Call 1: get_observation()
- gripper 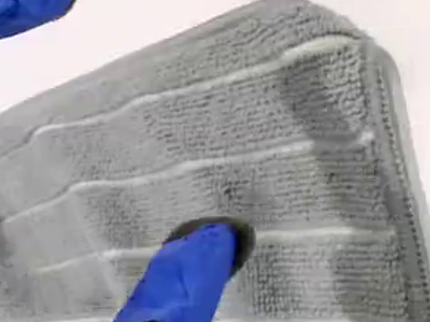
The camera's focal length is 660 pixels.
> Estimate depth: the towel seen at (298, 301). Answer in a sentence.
The z-distance from the camera to the towel seen at (298, 301) is 16.0 cm.
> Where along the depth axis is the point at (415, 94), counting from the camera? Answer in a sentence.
From the lens, the point at (415, 94) is about 14.4 cm away.
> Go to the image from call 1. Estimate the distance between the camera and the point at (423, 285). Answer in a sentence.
The point at (423, 285) is at a depth of 14.5 cm.
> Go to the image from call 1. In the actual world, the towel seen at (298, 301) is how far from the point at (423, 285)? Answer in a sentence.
Taking depth into account, the towel seen at (298, 301) and the point at (423, 285) are 3.1 cm apart.
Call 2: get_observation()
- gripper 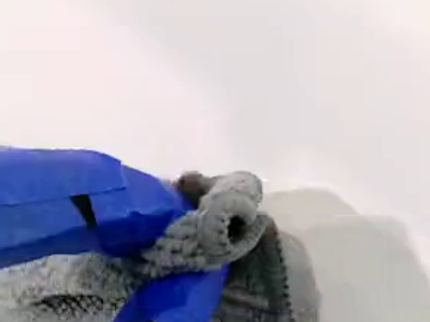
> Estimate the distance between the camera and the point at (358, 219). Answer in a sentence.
From the look of it, the point at (358, 219) is 12.9 cm from the camera.
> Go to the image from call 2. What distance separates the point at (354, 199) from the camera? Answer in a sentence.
The point at (354, 199) is at a depth of 13.0 cm.
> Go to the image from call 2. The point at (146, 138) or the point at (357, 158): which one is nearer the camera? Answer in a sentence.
Between the point at (146, 138) and the point at (357, 158), the lens is nearest to the point at (357, 158).
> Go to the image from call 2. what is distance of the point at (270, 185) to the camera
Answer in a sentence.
The z-distance from the camera to the point at (270, 185) is 13.9 cm.
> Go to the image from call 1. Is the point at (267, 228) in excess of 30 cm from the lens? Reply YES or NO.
NO.
